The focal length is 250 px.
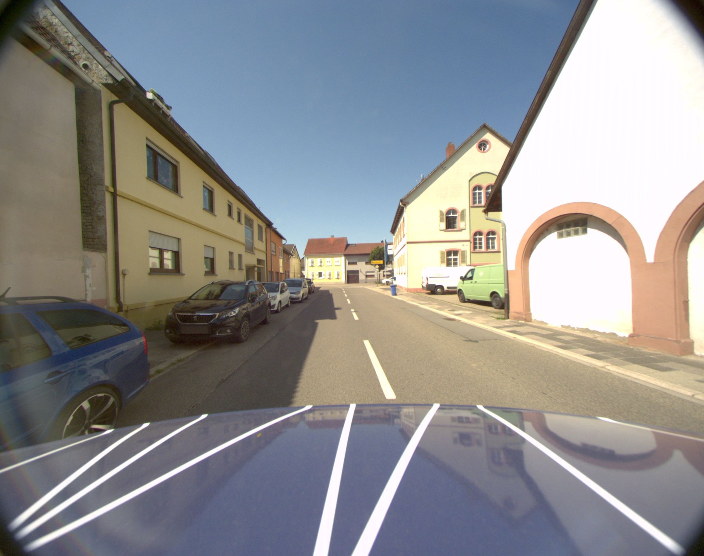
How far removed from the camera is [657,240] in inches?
176

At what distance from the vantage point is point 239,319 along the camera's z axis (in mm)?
5840

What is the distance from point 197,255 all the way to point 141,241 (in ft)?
10.7

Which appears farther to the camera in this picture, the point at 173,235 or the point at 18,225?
the point at 173,235

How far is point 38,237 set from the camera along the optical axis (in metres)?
4.95

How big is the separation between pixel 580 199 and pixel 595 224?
67 centimetres

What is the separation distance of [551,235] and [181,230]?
12.5m

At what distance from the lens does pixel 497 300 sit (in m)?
10.3

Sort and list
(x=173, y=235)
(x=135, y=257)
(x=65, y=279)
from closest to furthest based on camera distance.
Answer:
(x=65, y=279) → (x=135, y=257) → (x=173, y=235)

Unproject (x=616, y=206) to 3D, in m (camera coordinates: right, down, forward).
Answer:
(5.41, -1.52, 5.09)

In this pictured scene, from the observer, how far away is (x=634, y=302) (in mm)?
4867

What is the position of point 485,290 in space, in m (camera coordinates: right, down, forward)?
(5.94, 0.45, 11.13)

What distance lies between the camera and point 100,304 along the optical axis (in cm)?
626

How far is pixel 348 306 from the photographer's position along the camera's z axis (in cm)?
1423

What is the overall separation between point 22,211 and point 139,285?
313cm

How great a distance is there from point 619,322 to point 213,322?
881cm

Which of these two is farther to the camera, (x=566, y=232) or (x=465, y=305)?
(x=465, y=305)

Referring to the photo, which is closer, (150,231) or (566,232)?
(566,232)

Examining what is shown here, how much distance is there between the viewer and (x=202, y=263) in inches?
442

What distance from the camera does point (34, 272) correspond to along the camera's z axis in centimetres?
489

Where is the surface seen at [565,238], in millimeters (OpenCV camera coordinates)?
(5553, -1096, 6467)

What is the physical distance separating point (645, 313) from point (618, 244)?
1524 millimetres

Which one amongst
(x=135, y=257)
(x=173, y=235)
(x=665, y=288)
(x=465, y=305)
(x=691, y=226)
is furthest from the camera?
(x=465, y=305)
